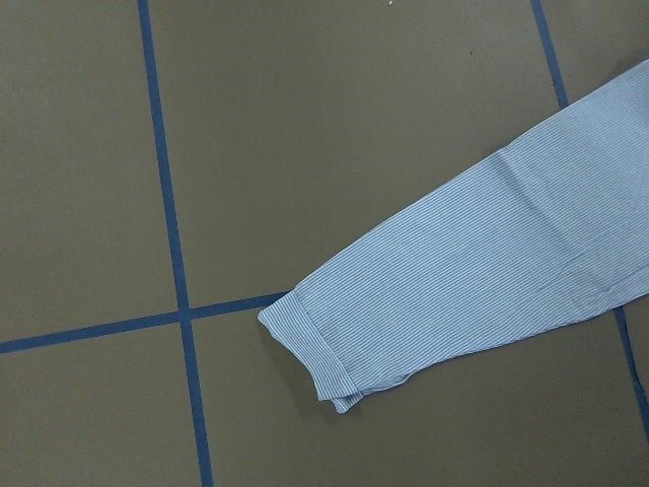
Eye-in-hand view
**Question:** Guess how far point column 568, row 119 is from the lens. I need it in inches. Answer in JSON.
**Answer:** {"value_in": 18.4}

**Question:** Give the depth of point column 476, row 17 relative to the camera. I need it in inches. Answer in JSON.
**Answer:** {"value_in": 19.1}

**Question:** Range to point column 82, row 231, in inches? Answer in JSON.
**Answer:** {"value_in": 17.3}

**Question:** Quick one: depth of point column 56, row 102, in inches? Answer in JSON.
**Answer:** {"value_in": 18.1}

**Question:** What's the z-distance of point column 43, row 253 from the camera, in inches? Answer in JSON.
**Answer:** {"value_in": 17.2}

